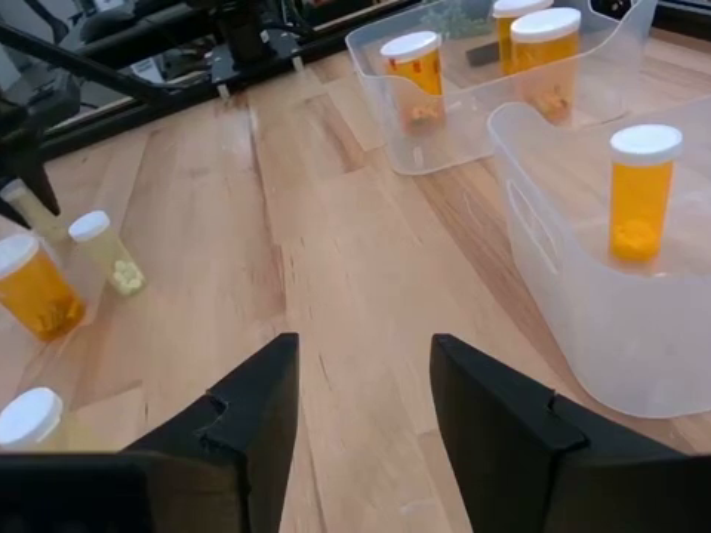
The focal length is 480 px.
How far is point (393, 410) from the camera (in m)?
0.219
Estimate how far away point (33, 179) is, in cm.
41.2
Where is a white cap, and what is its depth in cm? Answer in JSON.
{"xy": [27, 421], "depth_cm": 19.3}
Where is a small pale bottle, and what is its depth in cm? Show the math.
Pixel: (94, 234)
Edge pixels: (81, 216), (137, 290)
Apparent size = √((137 − 81)² + (290 − 216)²) = 93 px
True size ≈ 6.5 cm
Depth = focal length × true size ÷ apparent size = 480 × 6.5 ÷ 93 = 33.5 cm
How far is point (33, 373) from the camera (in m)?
0.318
